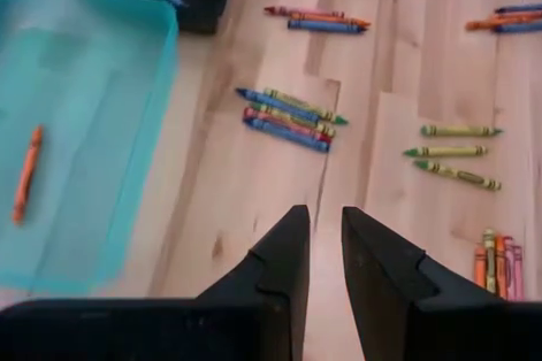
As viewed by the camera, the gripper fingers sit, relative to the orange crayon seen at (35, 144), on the right.
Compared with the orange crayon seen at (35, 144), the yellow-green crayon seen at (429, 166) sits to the right in the photo.
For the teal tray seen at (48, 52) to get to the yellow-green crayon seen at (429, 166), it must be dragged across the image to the right.
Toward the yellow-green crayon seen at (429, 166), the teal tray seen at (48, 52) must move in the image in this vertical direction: down.
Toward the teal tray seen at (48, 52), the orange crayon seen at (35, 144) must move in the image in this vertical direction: up.
